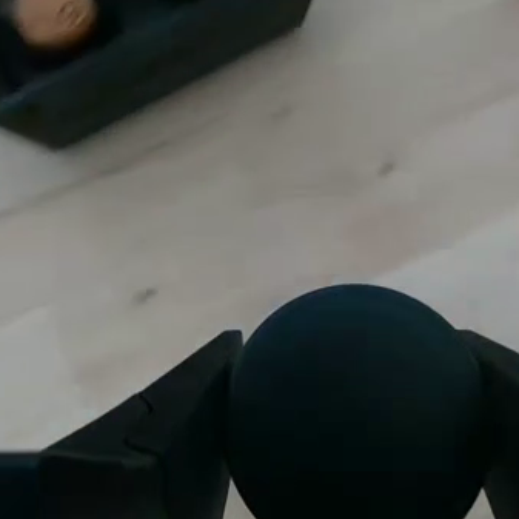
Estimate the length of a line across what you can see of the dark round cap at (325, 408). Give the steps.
Physical span: about 4.3 cm
Edges: (230, 408), (482, 408)
Span in pixels = 482 - 230 = 252 px
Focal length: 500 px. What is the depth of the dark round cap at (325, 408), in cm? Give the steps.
Distance from the camera = focal length * physical span / span in pixels = 500 * 4.3 / 252 = 8.5 cm
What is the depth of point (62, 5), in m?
0.211
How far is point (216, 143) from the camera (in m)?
0.219
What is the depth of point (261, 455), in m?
0.080
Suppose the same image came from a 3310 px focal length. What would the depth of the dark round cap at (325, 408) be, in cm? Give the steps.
Distance from the camera = focal length * physical span / span in pixels = 3310 * 4.3 / 252 = 56.5 cm
